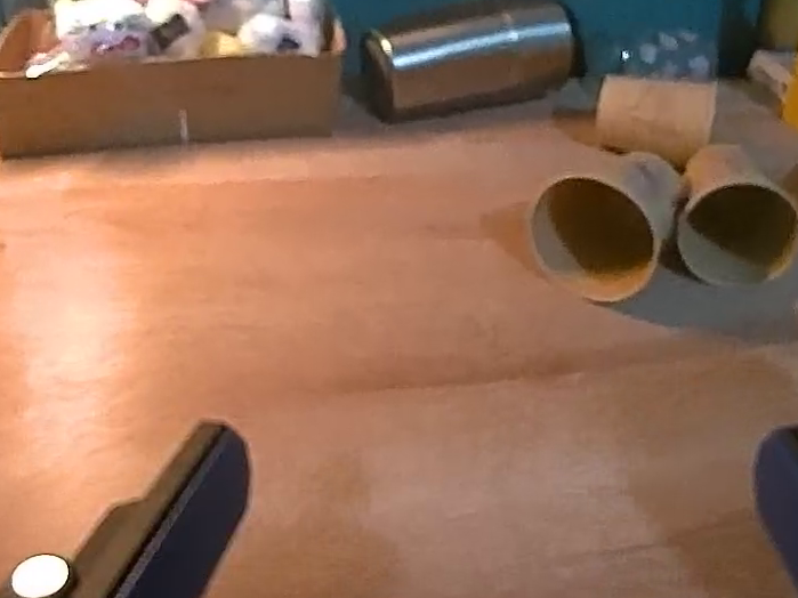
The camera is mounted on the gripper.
width of the tan paper cup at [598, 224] less than 100 mm?
=> yes
Toward which side of the image, left or right, must the tan paper cup move to be horizontally centred?
=> left
